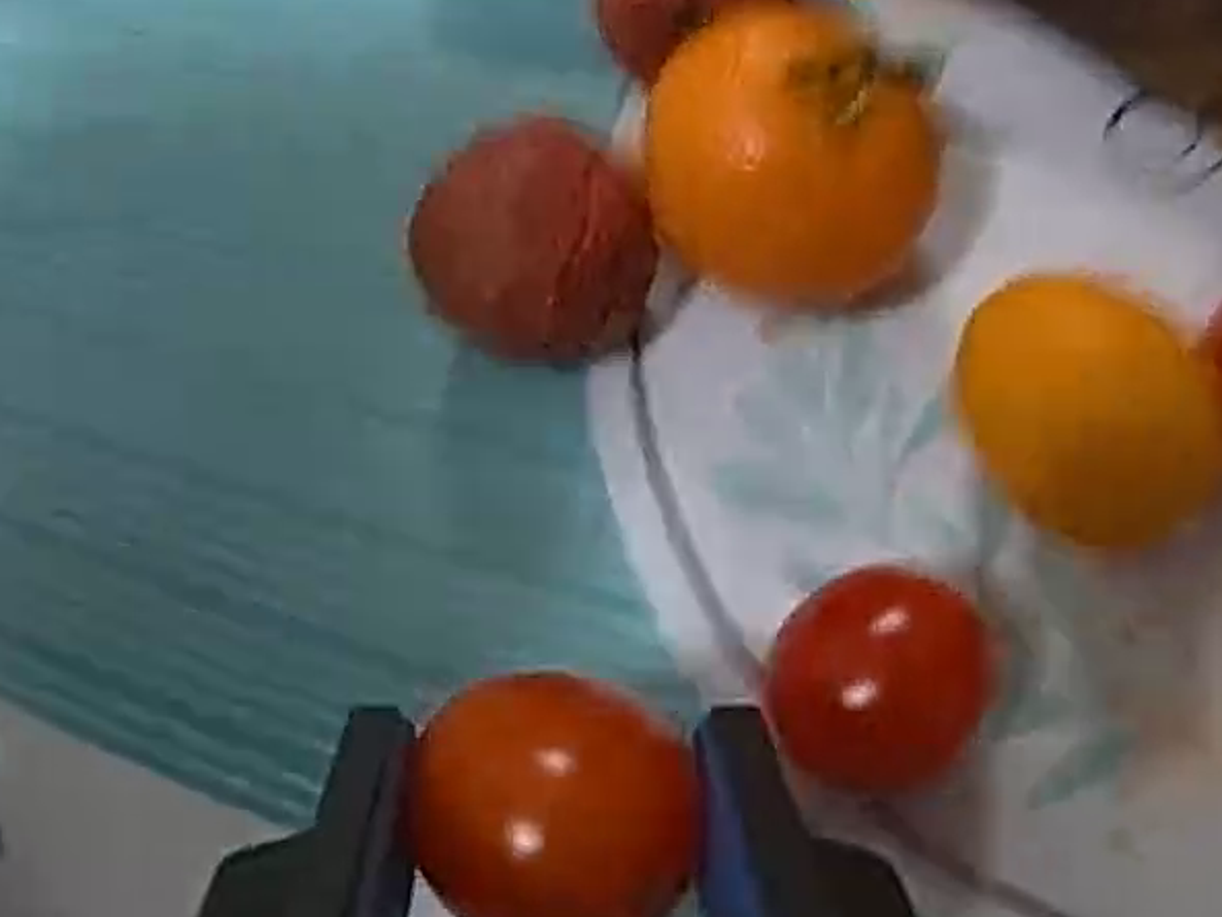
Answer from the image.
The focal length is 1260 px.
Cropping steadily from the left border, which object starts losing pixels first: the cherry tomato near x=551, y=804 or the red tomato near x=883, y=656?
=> The cherry tomato
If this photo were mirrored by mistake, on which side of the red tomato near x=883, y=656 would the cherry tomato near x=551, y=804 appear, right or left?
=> Right
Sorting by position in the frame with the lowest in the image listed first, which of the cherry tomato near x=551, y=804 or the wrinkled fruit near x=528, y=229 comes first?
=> The cherry tomato
